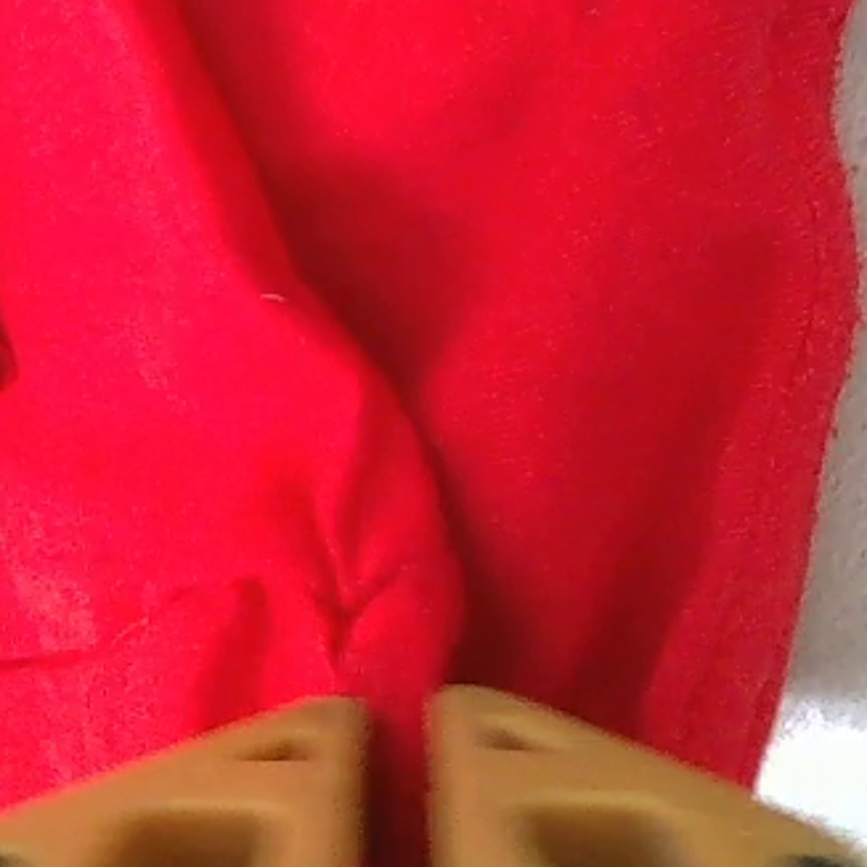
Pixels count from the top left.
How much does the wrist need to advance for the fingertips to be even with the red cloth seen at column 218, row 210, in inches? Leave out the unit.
1.2
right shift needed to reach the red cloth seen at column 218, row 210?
no
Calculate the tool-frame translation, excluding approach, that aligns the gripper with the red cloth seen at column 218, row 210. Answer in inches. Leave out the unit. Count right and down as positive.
(-0.7, -1.5)
